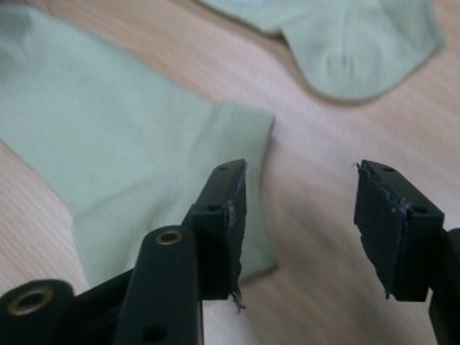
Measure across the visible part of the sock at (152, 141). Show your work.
Actual span ≈ 12.4 cm
Edge pixels: (7, 144), (266, 139)
Span in the image = √((266 − 7)² + (144 − 139)²) = 259 px
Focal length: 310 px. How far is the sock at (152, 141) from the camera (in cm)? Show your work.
Distance from the camera = focal length × actual span ÷ span in the image = 310 × 12.4 ÷ 259 = 14.8 cm
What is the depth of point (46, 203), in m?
0.137
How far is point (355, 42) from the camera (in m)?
0.159
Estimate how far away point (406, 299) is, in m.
0.075
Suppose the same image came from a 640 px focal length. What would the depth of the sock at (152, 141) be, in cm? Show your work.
Distance from the camera = focal length × actual span ÷ span in the image = 640 × 12.4 ÷ 259 = 30.6 cm
